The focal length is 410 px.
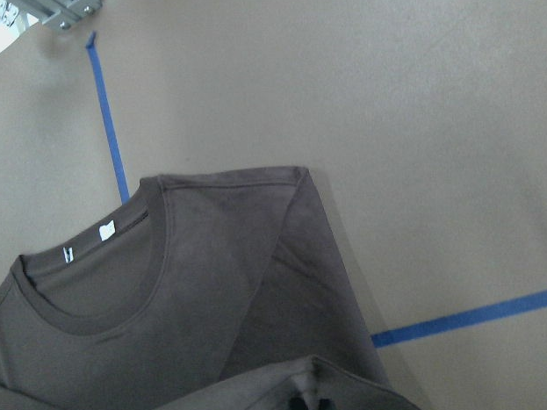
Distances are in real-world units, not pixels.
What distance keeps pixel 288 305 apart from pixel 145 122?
8.55 inches

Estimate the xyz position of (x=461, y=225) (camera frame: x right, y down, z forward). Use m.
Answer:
(0.130, 0.014, 0.281)

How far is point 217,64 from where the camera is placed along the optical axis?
36.5 cm

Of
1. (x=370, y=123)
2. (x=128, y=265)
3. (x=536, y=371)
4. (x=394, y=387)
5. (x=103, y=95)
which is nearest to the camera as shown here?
(x=536, y=371)

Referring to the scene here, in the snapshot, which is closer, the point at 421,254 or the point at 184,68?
the point at 421,254

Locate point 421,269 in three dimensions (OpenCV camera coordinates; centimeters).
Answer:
(10.4, 4.5, 28.7)

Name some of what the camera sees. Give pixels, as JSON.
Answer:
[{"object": "pinched fabric", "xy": [303, 384]}]

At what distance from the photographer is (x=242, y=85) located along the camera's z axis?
35.4 cm

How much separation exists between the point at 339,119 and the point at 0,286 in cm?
39.0

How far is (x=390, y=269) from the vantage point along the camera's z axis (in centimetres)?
29.4

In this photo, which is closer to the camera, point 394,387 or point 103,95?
point 394,387

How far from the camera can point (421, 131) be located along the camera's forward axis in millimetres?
297

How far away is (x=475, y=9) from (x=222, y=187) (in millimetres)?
236

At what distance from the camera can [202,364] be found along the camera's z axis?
0.340 m

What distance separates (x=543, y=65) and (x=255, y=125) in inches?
8.39

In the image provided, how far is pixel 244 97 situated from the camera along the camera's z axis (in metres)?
0.352

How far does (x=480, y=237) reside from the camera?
276mm

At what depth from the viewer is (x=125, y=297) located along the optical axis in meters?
0.374
